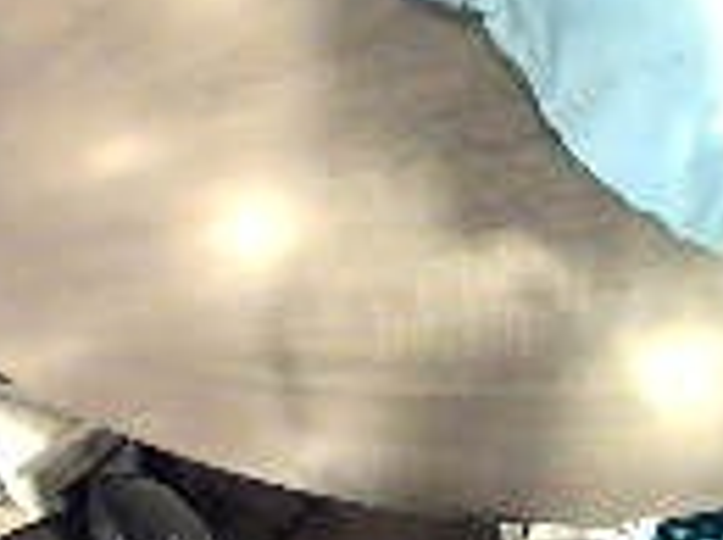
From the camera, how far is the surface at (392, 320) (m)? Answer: roughly 0.257 m
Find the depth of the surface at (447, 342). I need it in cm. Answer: roughly 25.0 cm
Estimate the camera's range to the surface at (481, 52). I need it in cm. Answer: roughly 20.3 cm
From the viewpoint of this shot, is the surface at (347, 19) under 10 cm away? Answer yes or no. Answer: no
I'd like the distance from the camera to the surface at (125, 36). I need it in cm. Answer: roughly 26.2 cm
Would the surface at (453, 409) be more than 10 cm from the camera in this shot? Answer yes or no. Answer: yes
